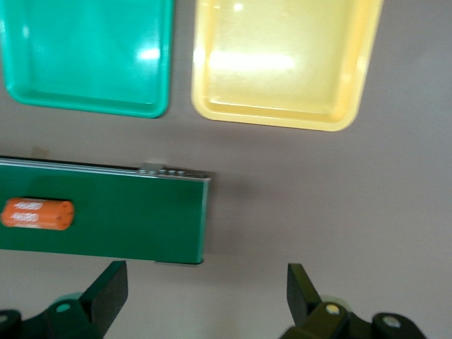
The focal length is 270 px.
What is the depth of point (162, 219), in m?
0.443
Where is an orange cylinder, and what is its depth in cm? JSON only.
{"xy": [36, 213], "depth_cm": 38.8}
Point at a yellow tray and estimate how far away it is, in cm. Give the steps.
Pixel: (282, 63)
Edges: (192, 59), (368, 66)
Apparent span = sqrt((368 - 192)^2 + (66 - 59)^2) = 176 px
Real span ≈ 27.1 cm
Depth = focal length * real span / apparent span = 270 * 27.1 / 176 = 41.6 cm
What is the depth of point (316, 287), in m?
0.562
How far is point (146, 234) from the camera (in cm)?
45.0
